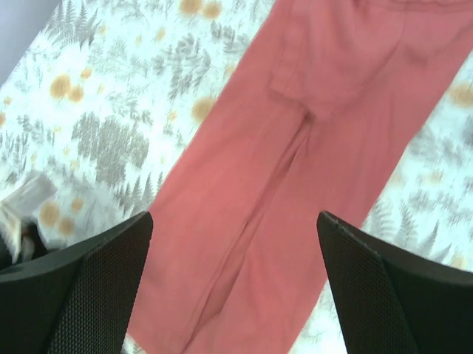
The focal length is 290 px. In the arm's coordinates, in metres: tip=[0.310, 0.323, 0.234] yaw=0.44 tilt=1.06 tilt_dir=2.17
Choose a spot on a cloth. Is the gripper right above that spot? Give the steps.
Cloth: pixel (307, 130)
Going straight down, the gripper lands at: (285, 223)
Offset right in the image ≈ 0.032 m
Offset up in the image ≈ 0.119 m
Image right, in the arm's axes = (cos(yaw), sin(yaw)) = (cos(0.44), sin(0.44)) = (0.905, 0.426)
Image up, in the arm's axes = (-sin(yaw), cos(yaw)) = (-0.426, 0.905)
Move = offset right * image right + offset up * image up = 0.032 * (0.905, 0.426) + 0.119 * (-0.426, 0.905) = (-0.022, 0.121) m
New position = tip + move = (0.310, 0.323) + (-0.022, 0.121) = (0.288, 0.444) m
Length of the move = sqrt((-0.022)^2 + 0.121^2) = 0.123 m
Lined up (within 0.02 m)? 0.123 >= 0.02, so no
